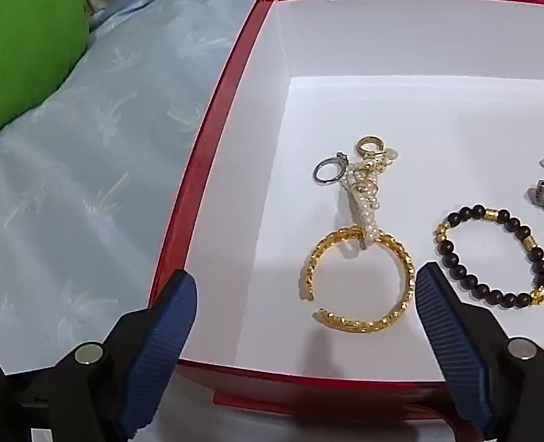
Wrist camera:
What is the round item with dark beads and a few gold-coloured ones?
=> It looks like a beaded bracelet.
Determine whether the point at column 202, row 68 is located at a distance greater than 200 millimeters from the camera. Return a boolean.
=> True
How far do you reckon the red box at column 201, row 162 is from the point at column 243, row 424?
=> About 125 millimeters
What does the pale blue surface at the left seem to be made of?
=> It seems to be made of fabric, with a faint pattern on it.
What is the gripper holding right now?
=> The gripper does not appear to be holding anything; its fingers are open.
